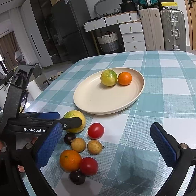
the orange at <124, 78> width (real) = 4.0 cm.
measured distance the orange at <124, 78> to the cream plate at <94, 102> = 10.3 cm.
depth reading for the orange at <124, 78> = 28.1 cm.
